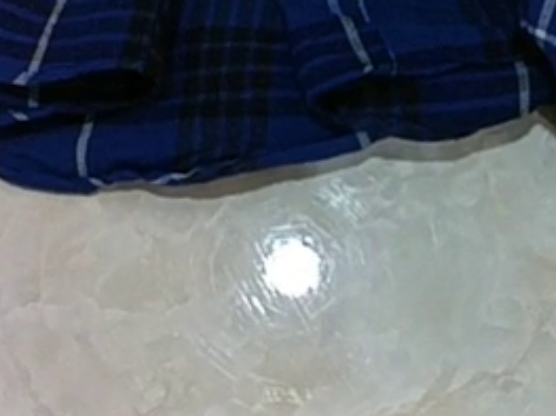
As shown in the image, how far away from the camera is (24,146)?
0.863 ft

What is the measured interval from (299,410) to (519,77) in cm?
13.7

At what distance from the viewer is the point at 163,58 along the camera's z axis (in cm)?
25.9

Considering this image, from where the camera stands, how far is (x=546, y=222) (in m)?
0.25

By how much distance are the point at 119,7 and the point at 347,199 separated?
10.8 centimetres

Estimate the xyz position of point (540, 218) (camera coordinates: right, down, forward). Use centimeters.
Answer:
(9.4, 0.4, 24.6)

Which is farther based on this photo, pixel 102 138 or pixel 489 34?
pixel 102 138

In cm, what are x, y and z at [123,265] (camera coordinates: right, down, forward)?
(-5.6, 2.1, 25.7)

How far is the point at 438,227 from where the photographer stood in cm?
24.9

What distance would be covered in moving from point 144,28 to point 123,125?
0.04m

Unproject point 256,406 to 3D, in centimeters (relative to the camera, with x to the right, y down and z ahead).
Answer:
(-0.8, 6.8, 24.1)

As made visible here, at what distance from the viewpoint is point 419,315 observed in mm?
243

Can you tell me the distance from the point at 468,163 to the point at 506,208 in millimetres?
21

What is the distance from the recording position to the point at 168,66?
262 millimetres

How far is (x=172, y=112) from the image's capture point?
0.845 ft

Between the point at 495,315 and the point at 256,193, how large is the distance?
0.10 m

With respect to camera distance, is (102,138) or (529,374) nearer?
(529,374)

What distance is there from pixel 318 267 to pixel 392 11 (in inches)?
3.73

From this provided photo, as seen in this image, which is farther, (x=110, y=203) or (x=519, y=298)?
(x=110, y=203)

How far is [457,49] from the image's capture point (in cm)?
23.7

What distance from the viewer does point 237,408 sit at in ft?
0.79
